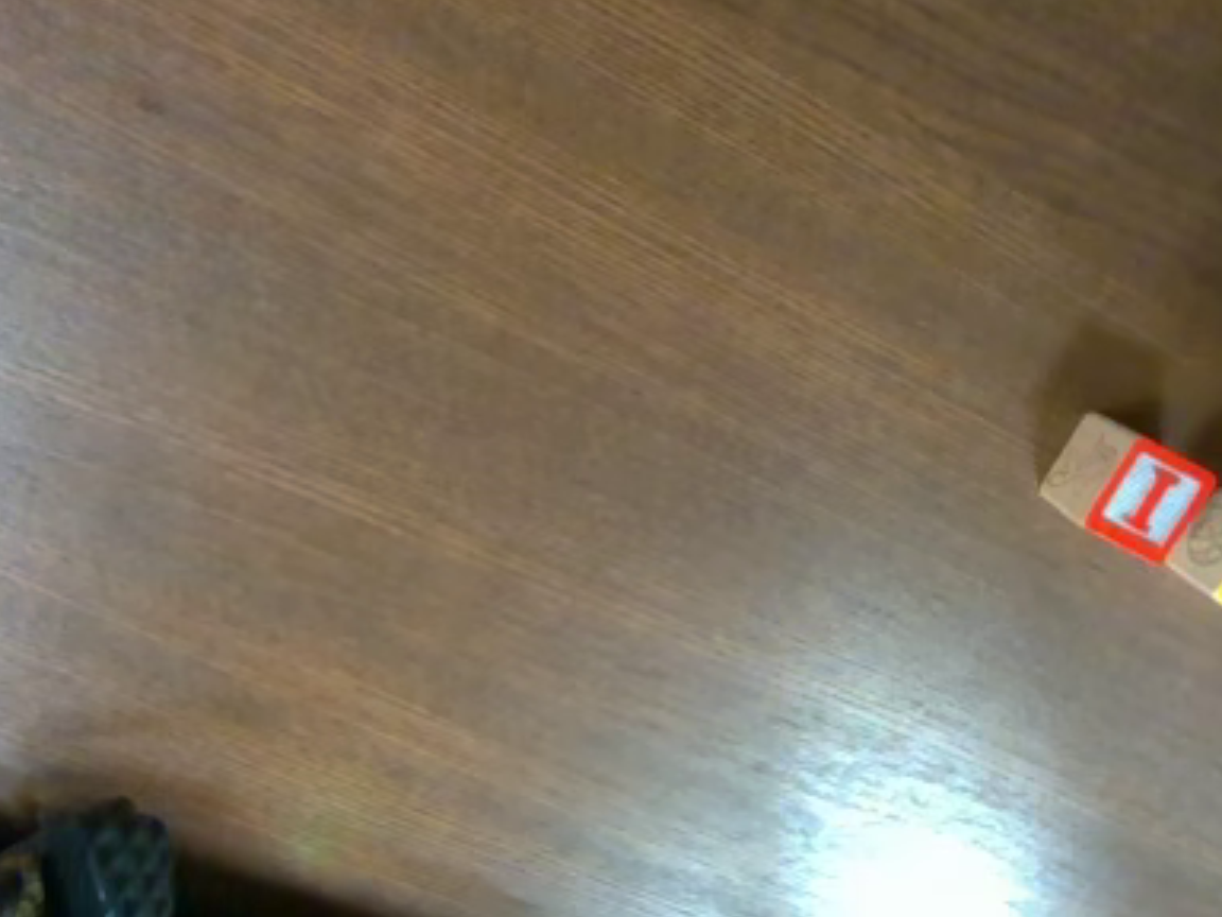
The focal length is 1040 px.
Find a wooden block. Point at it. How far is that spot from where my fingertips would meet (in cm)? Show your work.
Where the fingertips would meet: pixel (668, 852), depth: about 9.5 cm
Wooden block: pixel (1128, 485), depth: about 29.3 cm
Ahead = object depth - fingertip depth = 29.3 - 9.5 = 19.8 cm
Right of the fingertips: about 12.8 cm
Down from the fingertips: about -3.4 cm
Distance = sqrt(ahead^2 + right^2 + down^2) = sqrt(19.8^2 + 12.8^2 + (-3.4)^2) = 23.8 cm
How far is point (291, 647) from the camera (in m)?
0.32
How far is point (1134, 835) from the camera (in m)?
0.37
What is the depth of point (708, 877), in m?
0.36
